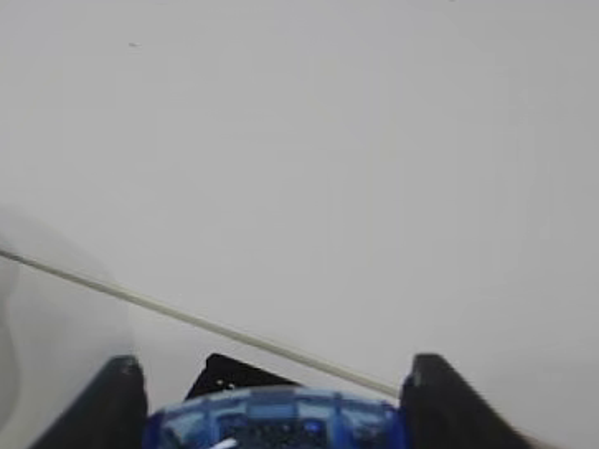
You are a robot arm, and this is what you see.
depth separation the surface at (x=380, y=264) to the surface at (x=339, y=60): 4.2 inches
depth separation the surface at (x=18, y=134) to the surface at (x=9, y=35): 2.5 inches
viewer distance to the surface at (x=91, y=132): 15.9 inches
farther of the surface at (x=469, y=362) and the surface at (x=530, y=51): the surface at (x=530, y=51)
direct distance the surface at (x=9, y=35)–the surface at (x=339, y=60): 7.5 inches
